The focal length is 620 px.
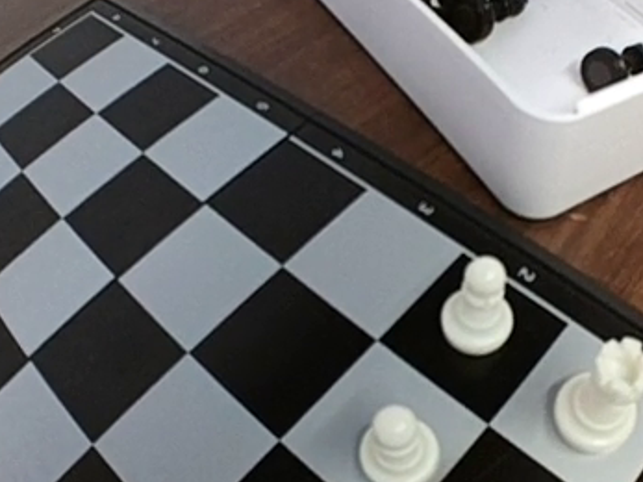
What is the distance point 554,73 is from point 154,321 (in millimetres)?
154

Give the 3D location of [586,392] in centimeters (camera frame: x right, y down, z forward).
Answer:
(5.2, 3.0, 11.2)

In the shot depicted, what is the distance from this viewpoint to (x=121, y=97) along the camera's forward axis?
20.5 centimetres

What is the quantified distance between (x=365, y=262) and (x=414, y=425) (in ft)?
0.180

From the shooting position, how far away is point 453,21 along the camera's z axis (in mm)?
214

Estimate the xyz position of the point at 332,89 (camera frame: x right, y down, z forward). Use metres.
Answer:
(0.003, -0.053, 0.215)

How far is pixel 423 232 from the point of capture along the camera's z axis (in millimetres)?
155

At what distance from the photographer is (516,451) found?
0.391 feet

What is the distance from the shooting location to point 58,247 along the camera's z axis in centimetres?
17.0

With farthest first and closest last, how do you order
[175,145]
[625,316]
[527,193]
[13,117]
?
[13,117] → [175,145] → [527,193] → [625,316]

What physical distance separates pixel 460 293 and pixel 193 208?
0.078 m

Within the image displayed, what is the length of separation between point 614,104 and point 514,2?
0.323ft

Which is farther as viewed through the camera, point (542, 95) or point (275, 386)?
point (542, 95)

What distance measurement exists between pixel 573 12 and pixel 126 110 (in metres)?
0.172

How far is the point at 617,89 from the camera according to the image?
0.142 m

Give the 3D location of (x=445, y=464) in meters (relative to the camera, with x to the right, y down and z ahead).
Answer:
(0.025, 0.046, 0.121)

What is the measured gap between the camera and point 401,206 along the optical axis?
0.161 metres

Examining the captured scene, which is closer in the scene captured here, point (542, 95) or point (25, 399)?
point (25, 399)

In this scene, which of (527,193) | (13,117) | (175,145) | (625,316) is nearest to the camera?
(625,316)

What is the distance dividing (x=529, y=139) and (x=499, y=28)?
0.091 metres

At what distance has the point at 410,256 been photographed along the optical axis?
152 mm

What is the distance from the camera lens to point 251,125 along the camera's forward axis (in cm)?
18.7

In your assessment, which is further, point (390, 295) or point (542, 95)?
point (542, 95)
